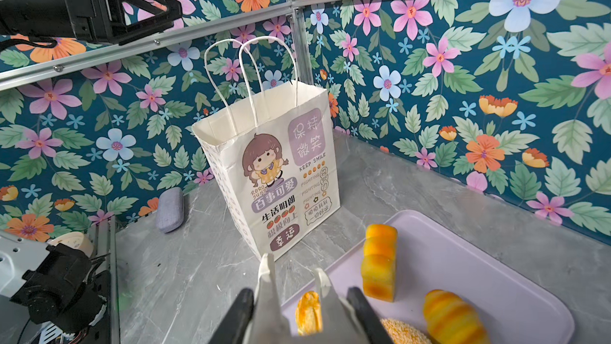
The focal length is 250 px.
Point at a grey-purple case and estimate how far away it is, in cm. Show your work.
Pixel: (170, 210)
Opposite edges: (156, 210), (184, 210)
Apparent span = 184 − 156 = 28 px
Actual span ≈ 7.7 cm
Distance = focal length × actual span ÷ apparent span = 250 × 7.7 ÷ 28 = 68.8 cm
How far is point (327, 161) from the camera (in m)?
0.49
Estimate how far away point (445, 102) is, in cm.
54.8
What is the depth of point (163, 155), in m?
0.74
